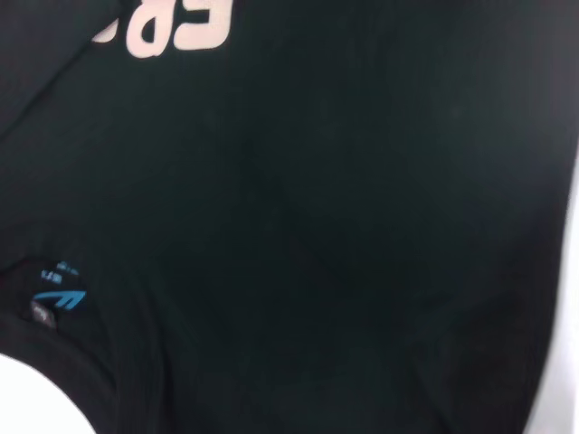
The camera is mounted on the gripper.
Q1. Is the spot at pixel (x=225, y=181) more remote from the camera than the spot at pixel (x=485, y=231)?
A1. Yep.

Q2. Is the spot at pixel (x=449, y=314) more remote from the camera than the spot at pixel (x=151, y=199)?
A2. Nope.

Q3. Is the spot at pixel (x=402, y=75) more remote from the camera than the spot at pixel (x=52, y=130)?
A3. Nope.

